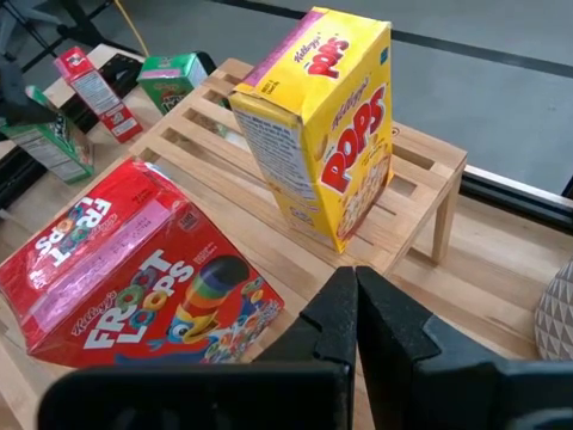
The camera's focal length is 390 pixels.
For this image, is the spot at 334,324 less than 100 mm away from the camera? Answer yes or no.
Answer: Yes
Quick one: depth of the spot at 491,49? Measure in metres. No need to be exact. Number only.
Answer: 1.70
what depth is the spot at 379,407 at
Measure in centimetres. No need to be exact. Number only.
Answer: 8
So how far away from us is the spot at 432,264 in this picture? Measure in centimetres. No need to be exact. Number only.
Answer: 40
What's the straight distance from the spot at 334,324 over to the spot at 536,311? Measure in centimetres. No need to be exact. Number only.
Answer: 35
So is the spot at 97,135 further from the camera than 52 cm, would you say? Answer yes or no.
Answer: Yes
